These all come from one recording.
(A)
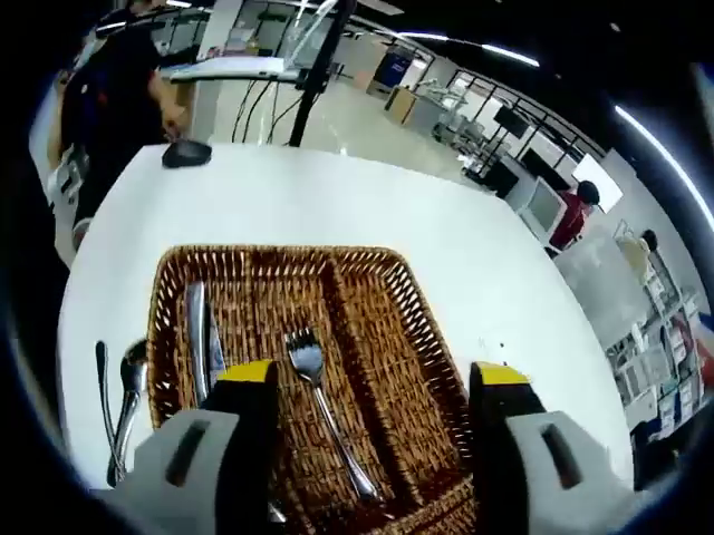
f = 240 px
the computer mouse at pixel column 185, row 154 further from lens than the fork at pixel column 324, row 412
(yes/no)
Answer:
yes
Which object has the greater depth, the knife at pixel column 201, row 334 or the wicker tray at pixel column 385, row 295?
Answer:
the wicker tray
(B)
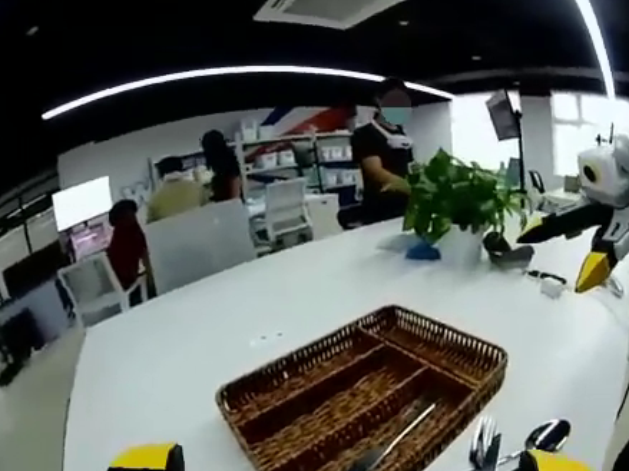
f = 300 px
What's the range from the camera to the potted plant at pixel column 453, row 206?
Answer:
approx. 73.6 cm
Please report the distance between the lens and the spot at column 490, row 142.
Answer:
approx. 482.3 cm
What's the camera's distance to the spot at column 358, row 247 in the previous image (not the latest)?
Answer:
approx. 24.6 cm
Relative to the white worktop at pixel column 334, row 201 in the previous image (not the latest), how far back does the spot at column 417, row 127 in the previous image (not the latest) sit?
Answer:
approx. 406.6 cm
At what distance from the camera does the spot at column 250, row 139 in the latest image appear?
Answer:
approx. 512.6 cm
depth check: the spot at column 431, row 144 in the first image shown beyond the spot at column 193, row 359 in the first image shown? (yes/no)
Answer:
yes
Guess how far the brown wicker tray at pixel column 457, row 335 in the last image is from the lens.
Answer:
approx. 41.4 cm
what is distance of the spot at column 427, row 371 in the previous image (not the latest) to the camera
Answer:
approx. 22.1 cm
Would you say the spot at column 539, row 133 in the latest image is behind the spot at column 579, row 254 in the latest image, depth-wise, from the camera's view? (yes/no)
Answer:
yes
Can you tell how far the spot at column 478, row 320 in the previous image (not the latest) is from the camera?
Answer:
approx. 32.4 cm
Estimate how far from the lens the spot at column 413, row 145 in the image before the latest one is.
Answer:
approx. 373.2 cm
